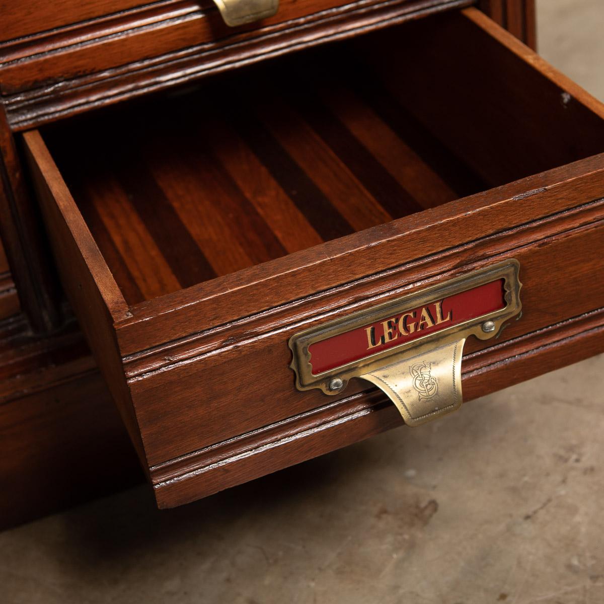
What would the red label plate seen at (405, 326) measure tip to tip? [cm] 8.2 cm
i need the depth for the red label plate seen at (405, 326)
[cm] 63.5 cm
